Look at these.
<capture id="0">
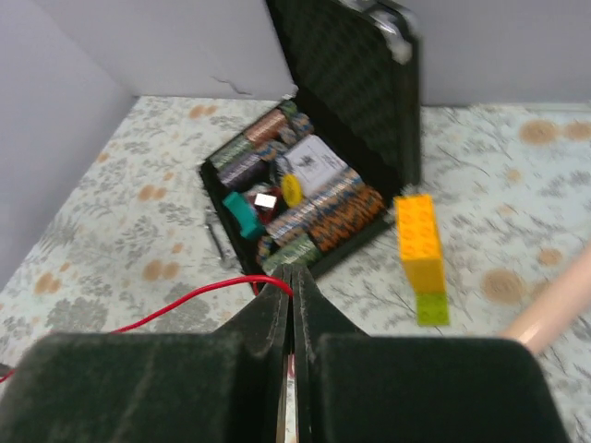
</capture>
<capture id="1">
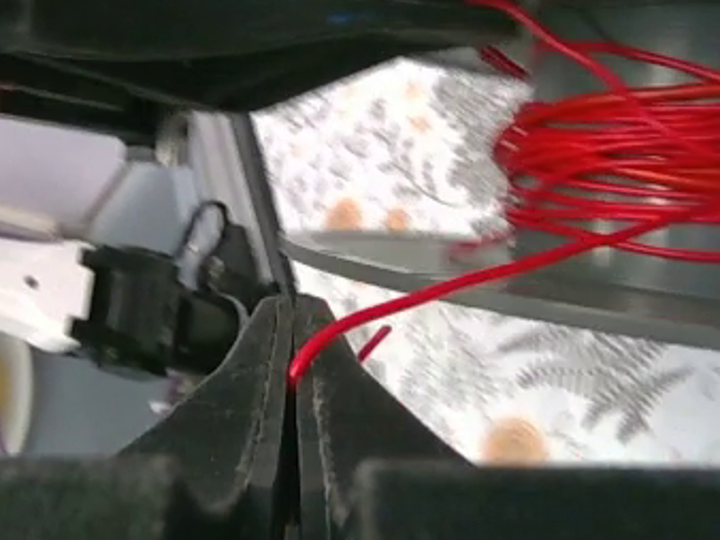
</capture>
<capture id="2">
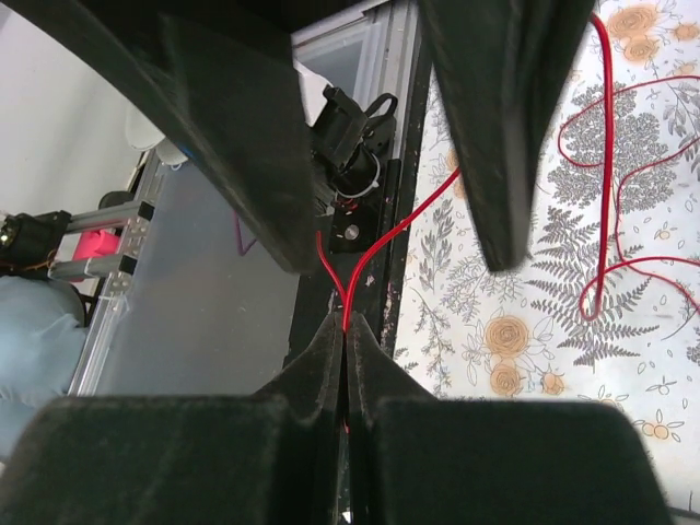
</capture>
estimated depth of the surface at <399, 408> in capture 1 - 0.095 m
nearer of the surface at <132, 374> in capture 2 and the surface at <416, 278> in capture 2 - the surface at <416, 278> in capture 2
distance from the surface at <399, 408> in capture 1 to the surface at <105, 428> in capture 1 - 0.732 m
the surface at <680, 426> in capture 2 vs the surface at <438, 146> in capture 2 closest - the surface at <680, 426> in capture 2
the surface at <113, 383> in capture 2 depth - 0.688 m
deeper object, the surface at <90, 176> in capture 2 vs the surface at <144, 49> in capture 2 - the surface at <90, 176> in capture 2
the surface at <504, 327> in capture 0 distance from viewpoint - 0.354 m
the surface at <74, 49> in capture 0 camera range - 0.812 m
